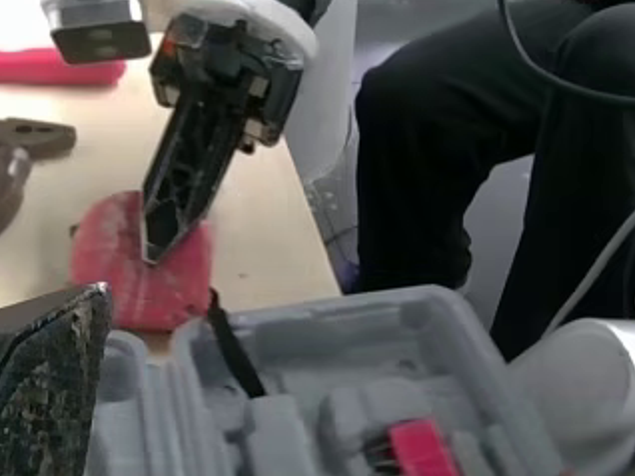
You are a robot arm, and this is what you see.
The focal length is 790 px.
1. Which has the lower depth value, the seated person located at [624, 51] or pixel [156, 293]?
pixel [156, 293]
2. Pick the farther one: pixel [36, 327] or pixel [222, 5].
pixel [222, 5]
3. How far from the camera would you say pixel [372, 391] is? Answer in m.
about 0.276 m
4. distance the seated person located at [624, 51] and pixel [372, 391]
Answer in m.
about 0.591 m
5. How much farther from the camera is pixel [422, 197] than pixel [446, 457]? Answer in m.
about 0.726 m
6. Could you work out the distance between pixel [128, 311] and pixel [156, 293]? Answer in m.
about 0.013 m
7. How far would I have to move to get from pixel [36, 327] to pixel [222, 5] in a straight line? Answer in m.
about 0.242 m
